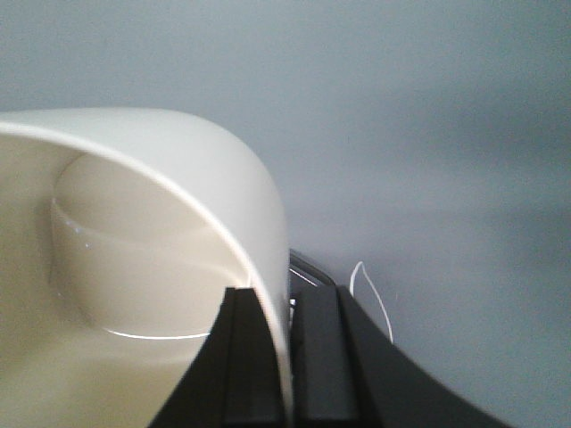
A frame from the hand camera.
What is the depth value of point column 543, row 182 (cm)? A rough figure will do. 105 cm
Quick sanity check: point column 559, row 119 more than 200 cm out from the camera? no
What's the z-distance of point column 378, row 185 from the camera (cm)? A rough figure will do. 105 cm
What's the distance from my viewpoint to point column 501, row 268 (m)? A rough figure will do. 1.08 m
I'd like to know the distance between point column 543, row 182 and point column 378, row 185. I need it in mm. 389 mm
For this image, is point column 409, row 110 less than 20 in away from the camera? no
